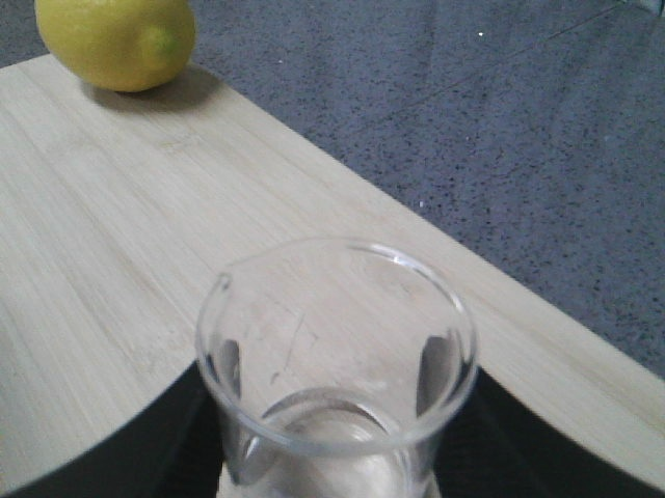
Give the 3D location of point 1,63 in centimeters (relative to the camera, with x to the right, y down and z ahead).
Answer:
(-21.5, -11.2, 32.9)

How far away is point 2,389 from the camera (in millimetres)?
148

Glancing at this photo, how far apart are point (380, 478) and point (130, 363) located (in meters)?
0.090

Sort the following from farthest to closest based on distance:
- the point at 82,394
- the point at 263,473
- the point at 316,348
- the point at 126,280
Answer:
1. the point at 126,280
2. the point at 82,394
3. the point at 316,348
4. the point at 263,473

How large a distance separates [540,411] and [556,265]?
81 mm

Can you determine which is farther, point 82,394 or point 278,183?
point 278,183

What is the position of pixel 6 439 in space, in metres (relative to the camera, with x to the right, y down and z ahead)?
(-0.088, 0.054, 0.137)

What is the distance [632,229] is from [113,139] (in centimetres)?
23.5

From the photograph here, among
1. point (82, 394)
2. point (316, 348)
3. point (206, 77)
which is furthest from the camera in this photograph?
point (206, 77)

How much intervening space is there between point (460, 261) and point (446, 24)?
257mm

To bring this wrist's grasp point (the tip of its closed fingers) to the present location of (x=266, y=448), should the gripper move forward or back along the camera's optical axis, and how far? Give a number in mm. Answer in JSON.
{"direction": "back", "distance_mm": 32}

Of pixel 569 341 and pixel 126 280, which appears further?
pixel 126 280

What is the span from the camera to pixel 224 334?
0.098 meters

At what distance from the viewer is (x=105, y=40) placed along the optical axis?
0.738ft

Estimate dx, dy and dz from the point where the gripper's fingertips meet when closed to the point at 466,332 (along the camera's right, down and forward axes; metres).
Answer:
(0.039, -0.003, 0.037)

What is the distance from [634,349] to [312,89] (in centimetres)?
21.6

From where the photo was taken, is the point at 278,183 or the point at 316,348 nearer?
the point at 316,348

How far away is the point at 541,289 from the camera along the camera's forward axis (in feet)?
0.645

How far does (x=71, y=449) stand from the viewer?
13.5cm

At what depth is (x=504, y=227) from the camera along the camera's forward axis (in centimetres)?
22.1

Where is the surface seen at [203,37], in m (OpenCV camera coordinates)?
(-0.093, -0.140, 0.358)

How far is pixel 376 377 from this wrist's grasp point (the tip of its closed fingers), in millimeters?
11

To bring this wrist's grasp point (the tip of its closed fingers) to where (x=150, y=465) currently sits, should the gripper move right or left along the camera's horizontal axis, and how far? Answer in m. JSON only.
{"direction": "left", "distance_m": 0.026}

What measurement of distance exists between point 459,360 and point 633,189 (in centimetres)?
18.6

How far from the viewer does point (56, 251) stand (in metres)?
0.188

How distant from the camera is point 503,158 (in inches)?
10.18

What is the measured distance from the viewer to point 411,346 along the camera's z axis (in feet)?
0.364
